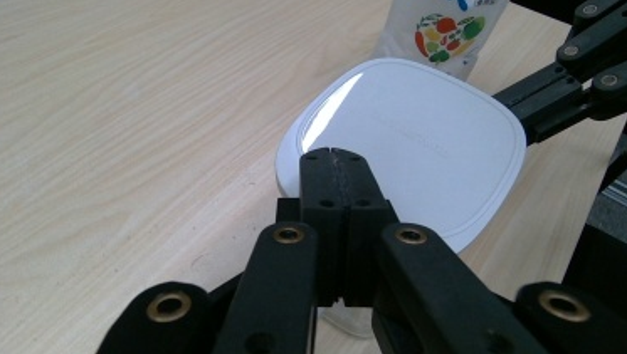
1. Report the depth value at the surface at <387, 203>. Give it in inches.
about 3.4in
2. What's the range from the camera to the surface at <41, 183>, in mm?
about 242mm
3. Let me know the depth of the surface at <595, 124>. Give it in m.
about 0.337m
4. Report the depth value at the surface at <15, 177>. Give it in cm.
about 24.3cm
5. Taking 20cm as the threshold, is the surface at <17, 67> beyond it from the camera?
yes
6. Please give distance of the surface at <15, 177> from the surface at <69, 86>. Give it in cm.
about 9.7cm
